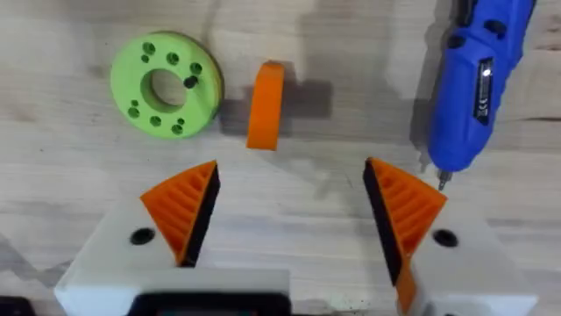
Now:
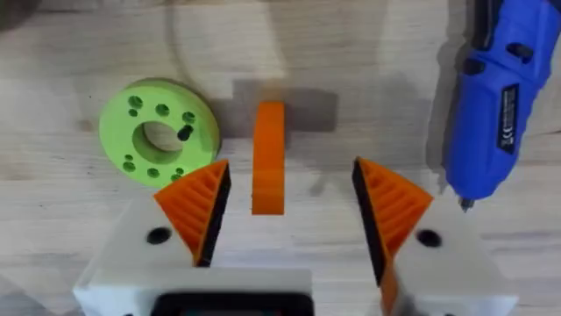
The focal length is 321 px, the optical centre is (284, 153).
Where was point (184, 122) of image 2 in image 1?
[191, 72]
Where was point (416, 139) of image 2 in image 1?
[402, 114]
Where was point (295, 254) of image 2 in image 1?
[281, 224]
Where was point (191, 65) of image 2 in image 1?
[203, 22]
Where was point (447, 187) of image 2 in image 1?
[429, 164]
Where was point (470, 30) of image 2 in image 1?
[455, 14]
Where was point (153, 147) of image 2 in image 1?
[159, 97]
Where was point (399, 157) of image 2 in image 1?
[385, 131]
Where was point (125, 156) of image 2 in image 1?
[132, 102]
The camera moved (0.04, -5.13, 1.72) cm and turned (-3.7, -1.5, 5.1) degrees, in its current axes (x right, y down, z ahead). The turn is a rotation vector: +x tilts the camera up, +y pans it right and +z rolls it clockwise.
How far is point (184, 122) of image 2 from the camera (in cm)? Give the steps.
In image 1: (191, 72)
Lens distortion: small
Corrected for the turn = (191, 72) rotated by (3.7, 1.5, -5.1) degrees = (191, 59)
Shift in y = 59 - 122 = -63 px
Pixels from centre = 59 - 153 = -94 px
Depth = (focal length * move down - pixels from centre * move ahead) / shift = (321 * (-5.13) - (-94) * 1.72) / (-63) = (-1646.73 - (-161.68)) / (-63) = -1485.05 / (-63) = 23.6 cm
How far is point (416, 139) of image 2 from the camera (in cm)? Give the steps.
In image 1: (402, 114)
Lens distortion: small
Corrected for the turn = (402, 114) rotated by (3.7, 1.5, -5.1) degrees = (408, 81)
Shift in y = 81 - 139 = -58 px
Pixels from centre = 81 - 153 = -72 px
Depth = (focal length * move down - pixels from centre * move ahead) / shift = (321 * (-5.13) - (-72) * 1.72) / (-58) = (-1646.73 - (-123.84)) / (-58) = -1522.89 / (-58) = 26.3 cm
